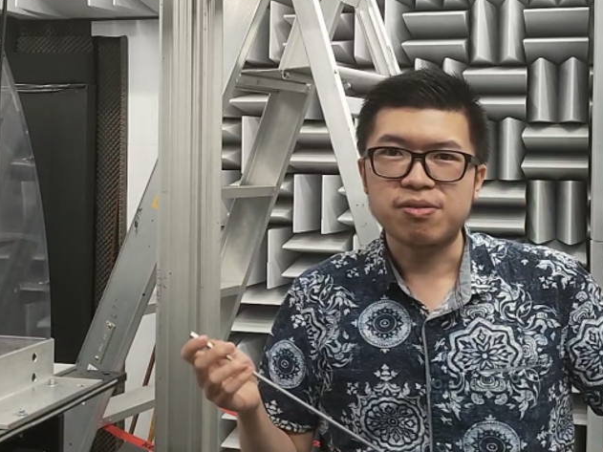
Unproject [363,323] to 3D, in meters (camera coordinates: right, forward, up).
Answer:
(0.09, 1.17, -0.15)

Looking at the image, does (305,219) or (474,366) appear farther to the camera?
(305,219)

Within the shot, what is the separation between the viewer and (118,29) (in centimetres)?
275

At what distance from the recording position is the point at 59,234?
9.00 ft

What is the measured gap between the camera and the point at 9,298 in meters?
1.24

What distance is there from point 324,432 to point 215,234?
0.44 meters

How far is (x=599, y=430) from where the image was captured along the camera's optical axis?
7.40ft

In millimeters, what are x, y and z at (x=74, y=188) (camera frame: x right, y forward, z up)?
(-827, 2713, 136)

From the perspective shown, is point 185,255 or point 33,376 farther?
point 185,255

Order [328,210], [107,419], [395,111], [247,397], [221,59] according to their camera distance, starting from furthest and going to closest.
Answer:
[328,210] > [107,419] > [221,59] > [395,111] > [247,397]

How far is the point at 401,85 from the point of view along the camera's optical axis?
3.99ft

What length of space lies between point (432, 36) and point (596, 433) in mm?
1319

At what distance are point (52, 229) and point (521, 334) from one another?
2036mm

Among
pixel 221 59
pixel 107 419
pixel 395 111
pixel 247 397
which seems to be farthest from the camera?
pixel 107 419

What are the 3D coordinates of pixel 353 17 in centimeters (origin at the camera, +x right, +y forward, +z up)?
(17, 254, 69)

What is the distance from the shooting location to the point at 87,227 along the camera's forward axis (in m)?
2.73

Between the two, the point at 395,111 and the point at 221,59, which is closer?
the point at 395,111

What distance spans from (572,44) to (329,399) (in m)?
1.65

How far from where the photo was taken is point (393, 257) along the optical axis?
1.21 m

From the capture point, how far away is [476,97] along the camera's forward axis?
1273 millimetres

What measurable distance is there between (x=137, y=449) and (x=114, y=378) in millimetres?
1305

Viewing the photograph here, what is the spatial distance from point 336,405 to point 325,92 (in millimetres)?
694

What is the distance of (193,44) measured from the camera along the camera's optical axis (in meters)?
1.39
